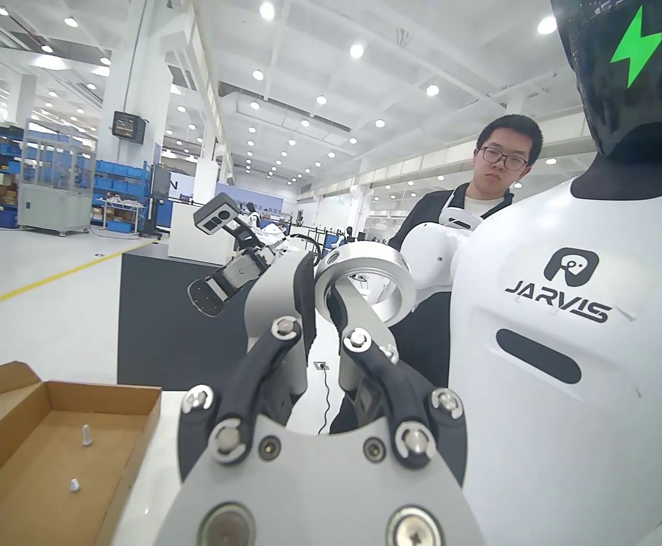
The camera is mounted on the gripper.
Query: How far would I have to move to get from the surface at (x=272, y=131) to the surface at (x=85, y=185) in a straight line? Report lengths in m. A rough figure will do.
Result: 4.90 meters.
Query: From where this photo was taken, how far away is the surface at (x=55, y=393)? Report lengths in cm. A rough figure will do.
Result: 43 centimeters.
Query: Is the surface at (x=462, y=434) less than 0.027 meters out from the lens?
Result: No.
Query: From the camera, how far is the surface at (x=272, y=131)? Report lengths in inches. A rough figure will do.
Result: 287 inches.
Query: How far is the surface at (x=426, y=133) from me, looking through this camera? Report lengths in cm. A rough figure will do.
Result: 613 centimeters.
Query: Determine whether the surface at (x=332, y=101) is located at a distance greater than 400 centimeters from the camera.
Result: Yes.
